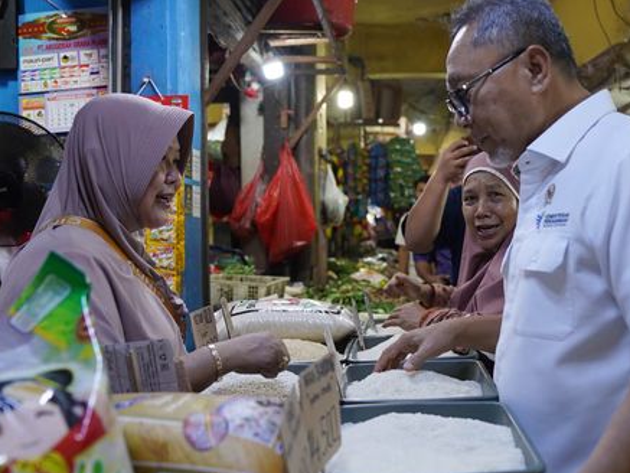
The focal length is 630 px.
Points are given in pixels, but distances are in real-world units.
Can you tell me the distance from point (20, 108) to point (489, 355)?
2976mm

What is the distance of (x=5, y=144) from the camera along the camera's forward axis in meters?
2.82

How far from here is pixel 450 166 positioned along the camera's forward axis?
9.54 ft

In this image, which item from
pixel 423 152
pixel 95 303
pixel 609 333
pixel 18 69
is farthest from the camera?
pixel 423 152

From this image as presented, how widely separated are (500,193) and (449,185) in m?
0.80

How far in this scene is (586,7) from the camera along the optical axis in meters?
6.93

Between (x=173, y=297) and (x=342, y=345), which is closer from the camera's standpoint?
(x=173, y=297)

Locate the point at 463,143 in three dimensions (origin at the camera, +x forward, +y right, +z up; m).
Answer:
(2.81, 0.68, 0.42)

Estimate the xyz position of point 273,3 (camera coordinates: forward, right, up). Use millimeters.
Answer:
(3814, -239, 1388)

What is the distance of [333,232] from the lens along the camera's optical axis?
9.76 m

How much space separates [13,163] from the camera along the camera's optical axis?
9.27ft

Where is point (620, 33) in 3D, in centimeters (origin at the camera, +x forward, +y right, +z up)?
(603, 308, 205)

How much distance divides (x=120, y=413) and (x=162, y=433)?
9 cm

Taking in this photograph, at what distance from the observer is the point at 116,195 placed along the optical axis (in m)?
1.92

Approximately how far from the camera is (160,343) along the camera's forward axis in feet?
4.32

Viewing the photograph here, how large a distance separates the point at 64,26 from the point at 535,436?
132 inches

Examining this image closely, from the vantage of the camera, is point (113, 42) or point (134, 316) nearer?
point (134, 316)

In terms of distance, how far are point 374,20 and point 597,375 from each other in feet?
36.0

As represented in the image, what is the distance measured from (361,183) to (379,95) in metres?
2.81

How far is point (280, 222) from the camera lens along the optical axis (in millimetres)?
5638

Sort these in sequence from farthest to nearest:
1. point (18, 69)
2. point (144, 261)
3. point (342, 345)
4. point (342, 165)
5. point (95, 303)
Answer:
1. point (342, 165)
2. point (18, 69)
3. point (342, 345)
4. point (144, 261)
5. point (95, 303)

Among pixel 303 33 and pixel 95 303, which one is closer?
pixel 95 303

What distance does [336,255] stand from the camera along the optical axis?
9973 millimetres
